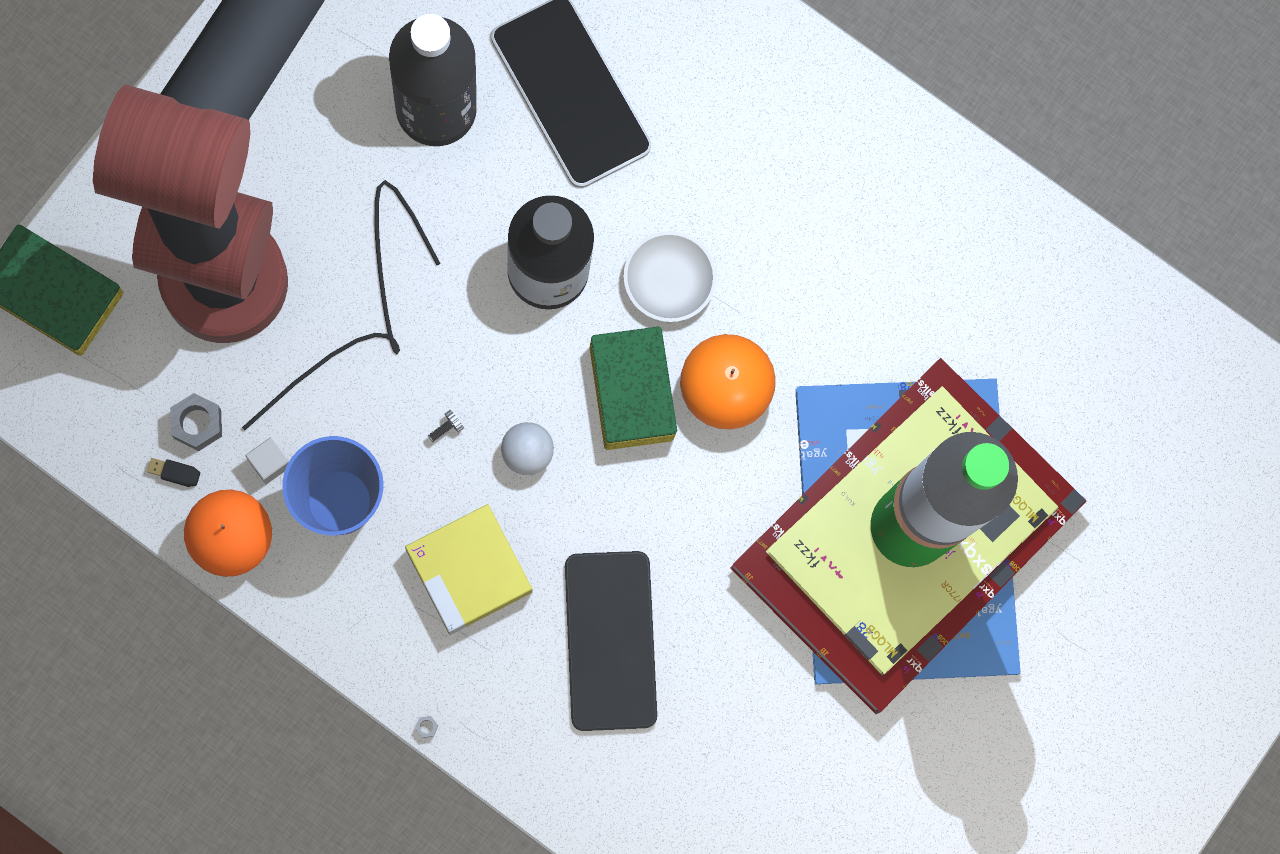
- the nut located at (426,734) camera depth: 1.89 meters.
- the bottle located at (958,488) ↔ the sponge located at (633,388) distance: 0.36 meters.
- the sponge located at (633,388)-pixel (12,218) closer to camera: The sponge located at (633,388).
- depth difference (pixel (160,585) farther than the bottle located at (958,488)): 1.18 meters.
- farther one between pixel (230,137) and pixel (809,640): Pixel (809,640).
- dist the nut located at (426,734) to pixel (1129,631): 0.58 meters.
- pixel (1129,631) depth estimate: 1.95 meters.
